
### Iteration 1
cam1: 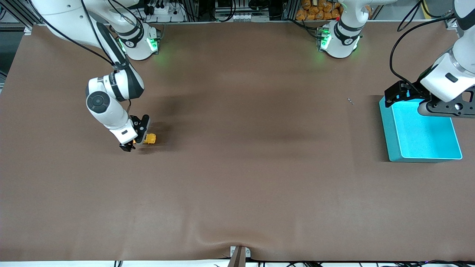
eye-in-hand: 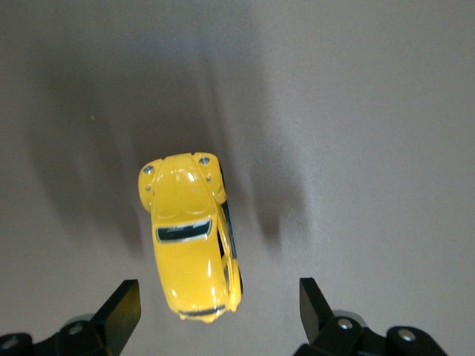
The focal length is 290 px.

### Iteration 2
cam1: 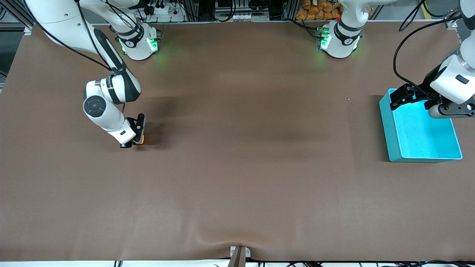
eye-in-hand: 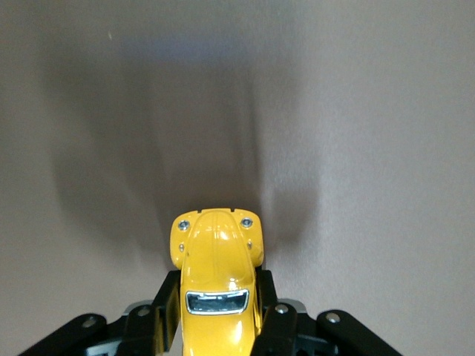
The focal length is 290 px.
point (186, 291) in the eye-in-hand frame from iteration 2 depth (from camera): 12.4 centimeters
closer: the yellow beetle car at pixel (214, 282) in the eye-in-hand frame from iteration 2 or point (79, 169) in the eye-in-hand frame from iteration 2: the yellow beetle car at pixel (214, 282) in the eye-in-hand frame from iteration 2
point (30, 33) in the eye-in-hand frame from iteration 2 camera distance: 13.6 centimeters
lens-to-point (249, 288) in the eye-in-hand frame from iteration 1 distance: 18.6 centimeters
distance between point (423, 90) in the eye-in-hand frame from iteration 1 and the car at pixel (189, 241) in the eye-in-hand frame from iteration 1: 15.5 centimeters
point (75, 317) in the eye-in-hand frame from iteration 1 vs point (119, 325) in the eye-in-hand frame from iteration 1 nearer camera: point (119, 325) in the eye-in-hand frame from iteration 1
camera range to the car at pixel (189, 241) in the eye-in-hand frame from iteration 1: 13.7 centimeters
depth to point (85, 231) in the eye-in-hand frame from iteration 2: 15.6 centimeters
